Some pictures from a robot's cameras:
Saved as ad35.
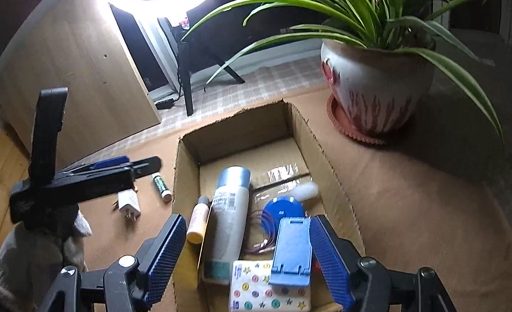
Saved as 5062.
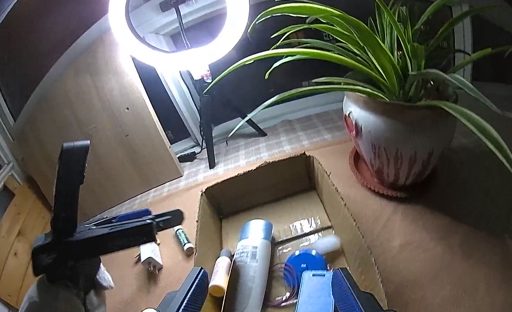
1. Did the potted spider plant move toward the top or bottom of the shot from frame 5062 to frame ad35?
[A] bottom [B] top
B
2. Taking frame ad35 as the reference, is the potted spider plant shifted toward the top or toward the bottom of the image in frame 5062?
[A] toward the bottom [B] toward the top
A
